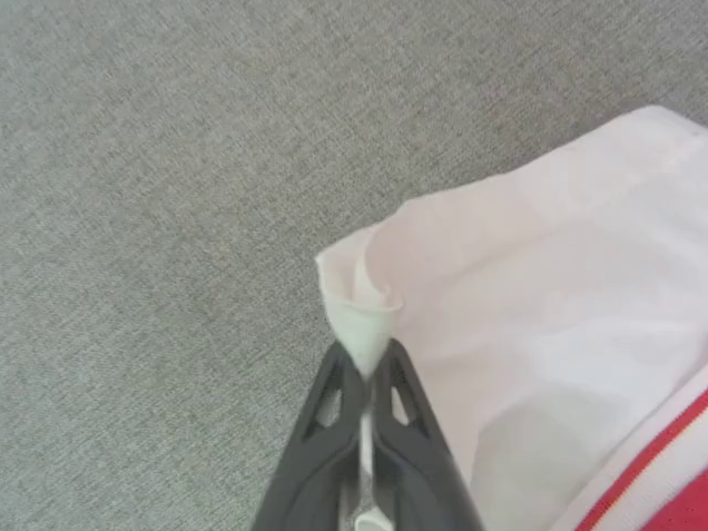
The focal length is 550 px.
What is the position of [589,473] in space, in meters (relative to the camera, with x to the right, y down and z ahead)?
(0.066, 0.059, 0.150)

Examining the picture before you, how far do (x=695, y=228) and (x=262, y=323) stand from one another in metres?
0.130

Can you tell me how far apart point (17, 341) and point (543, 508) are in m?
0.171

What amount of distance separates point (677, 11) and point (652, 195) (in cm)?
6.0

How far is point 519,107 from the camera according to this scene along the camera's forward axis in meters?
0.166

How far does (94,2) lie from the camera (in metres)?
0.198

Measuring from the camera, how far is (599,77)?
0.163 m

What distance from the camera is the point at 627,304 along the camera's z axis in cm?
14.9

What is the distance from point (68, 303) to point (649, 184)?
0.184 meters

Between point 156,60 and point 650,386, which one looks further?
point 156,60

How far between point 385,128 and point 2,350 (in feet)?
0.470

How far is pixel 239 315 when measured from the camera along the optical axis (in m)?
0.170

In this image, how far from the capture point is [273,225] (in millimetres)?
173

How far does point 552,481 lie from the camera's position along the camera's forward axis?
0.150 metres

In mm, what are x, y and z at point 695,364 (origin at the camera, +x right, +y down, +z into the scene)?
(96, 28, 147)

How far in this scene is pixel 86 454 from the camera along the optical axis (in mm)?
173

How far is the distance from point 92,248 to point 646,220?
17.1 cm

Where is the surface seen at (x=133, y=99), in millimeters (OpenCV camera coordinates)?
(-74, -56, 188)

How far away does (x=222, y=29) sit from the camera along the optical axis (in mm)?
187
